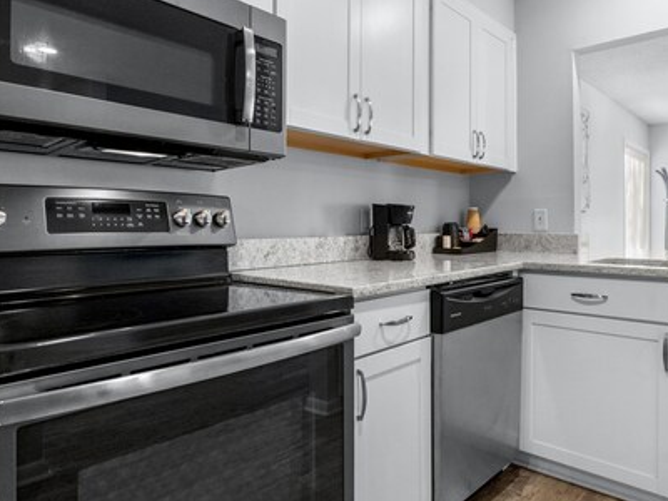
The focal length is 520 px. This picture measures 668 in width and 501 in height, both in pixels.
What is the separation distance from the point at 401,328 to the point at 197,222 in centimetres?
68

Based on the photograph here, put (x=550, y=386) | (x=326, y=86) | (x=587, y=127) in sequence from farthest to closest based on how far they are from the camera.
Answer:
(x=587, y=127) > (x=550, y=386) > (x=326, y=86)

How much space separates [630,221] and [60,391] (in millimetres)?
5122

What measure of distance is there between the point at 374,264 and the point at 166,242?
806 millimetres

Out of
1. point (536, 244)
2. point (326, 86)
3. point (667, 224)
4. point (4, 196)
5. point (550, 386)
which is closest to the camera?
point (4, 196)

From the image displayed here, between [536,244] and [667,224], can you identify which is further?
[667,224]

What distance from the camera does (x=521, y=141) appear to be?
276cm

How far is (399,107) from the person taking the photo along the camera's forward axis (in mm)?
1996

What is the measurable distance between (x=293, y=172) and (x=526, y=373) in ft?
4.15

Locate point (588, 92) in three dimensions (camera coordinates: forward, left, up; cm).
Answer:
(407, -214, 132)

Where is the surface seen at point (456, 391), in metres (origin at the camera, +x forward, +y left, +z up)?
(1.75, -0.42, -0.47)

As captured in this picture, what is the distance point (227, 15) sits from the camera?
4.41ft

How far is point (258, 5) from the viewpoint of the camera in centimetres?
150

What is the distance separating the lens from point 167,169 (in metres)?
1.65

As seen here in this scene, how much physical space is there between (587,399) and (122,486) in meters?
1.69

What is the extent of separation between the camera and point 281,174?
76.9 inches

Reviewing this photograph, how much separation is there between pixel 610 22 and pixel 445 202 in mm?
1245

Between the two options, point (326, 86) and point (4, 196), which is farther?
point (326, 86)

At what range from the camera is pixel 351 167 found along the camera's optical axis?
7.27ft

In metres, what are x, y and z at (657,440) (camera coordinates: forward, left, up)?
(1.80, -1.17, -0.68)

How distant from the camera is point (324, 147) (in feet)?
6.65

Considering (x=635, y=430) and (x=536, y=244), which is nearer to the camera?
(x=635, y=430)

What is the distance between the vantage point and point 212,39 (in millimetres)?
1330
